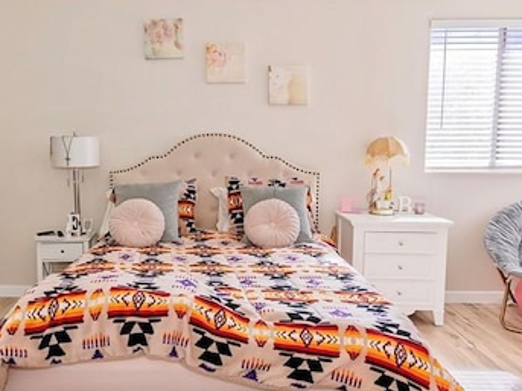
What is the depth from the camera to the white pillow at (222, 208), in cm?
398.8
